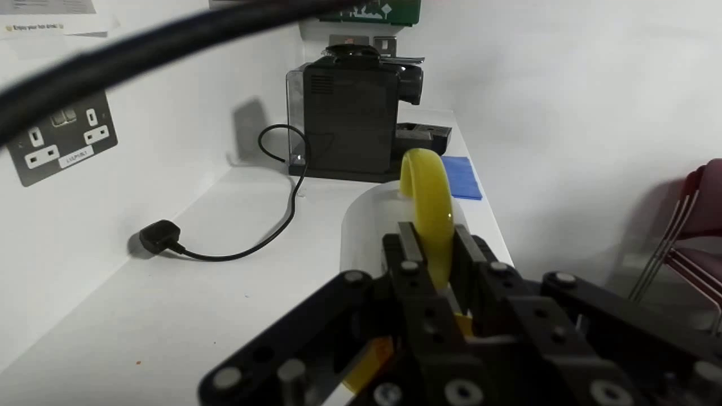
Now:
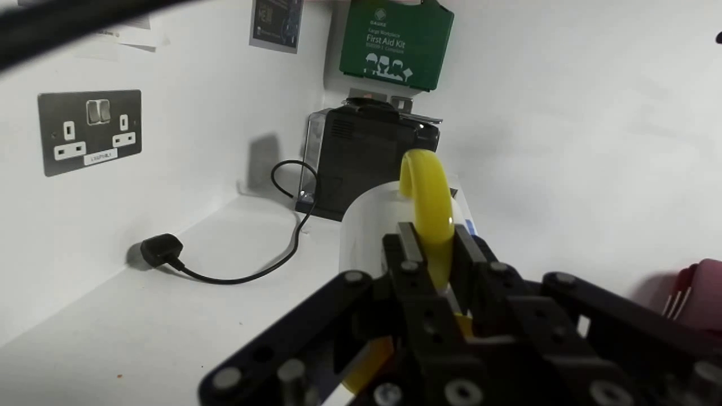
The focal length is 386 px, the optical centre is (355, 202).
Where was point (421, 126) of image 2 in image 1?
[402, 69]
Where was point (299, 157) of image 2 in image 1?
[286, 117]
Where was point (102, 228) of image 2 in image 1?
[96, 225]
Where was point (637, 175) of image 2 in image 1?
[639, 82]
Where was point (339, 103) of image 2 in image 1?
[319, 54]
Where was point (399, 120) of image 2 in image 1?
[379, 66]
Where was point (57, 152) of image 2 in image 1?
[29, 160]
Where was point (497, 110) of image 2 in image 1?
[486, 35]
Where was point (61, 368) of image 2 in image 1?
[83, 363]
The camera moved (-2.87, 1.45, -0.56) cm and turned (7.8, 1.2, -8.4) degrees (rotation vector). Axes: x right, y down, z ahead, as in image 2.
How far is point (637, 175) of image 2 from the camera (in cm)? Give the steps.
Match in image 1: (639, 82)
Lens distortion: small
With the camera's turn undone = (639, 82) rotated by (-7.8, -1.2, 8.4) degrees = (630, 179)
Shift in x = 630 - 637 = -7 px, too small to triangulate
Depth by eye ≈ 135.8 cm
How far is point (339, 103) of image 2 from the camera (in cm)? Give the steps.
Match in image 1: (319, 54)
Lens distortion: small
With the camera's turn undone = (319, 54) rotated by (-7.8, -1.2, 8.4) degrees = (330, 107)
Shift in x = 330 - 339 = -9 px, too small to triangulate
Depth by eye ≈ 147.6 cm
